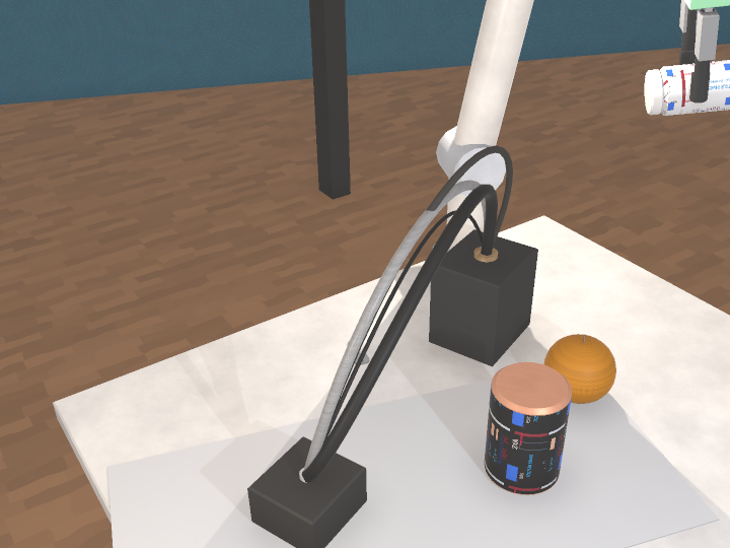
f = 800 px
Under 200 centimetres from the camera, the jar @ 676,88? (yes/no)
yes
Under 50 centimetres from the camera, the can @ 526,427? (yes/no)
no
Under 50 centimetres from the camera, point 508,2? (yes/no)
no
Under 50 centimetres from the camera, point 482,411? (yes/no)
no
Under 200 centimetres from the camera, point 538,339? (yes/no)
yes
